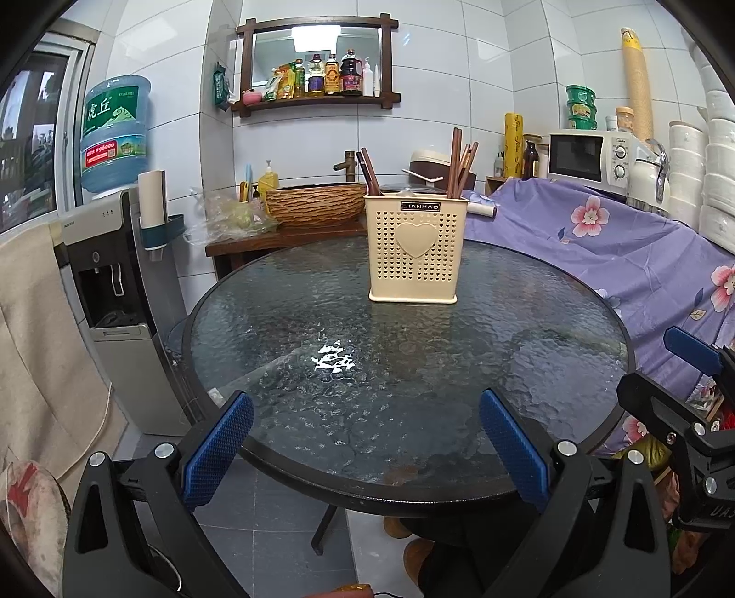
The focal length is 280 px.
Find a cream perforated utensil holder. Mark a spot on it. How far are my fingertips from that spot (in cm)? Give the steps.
Where the fingertips would meet: at (366, 382), depth ≈ 13.1 cm
Cream perforated utensil holder: at (414, 235), depth ≈ 37.0 cm
Ahead = object depth - fingertip depth = 37.0 - 13.1 = 23.9 cm
Right of the fingertips ≈ 6.5 cm
Down from the fingertips ≈ -13.4 cm
Straight-line distance = √(ahead² + right² + down²) = √(23.9² + 6.5² + (-13.4)²) = 28.2 cm
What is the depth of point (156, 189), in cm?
58.3
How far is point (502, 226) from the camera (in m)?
0.86
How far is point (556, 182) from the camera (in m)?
0.89
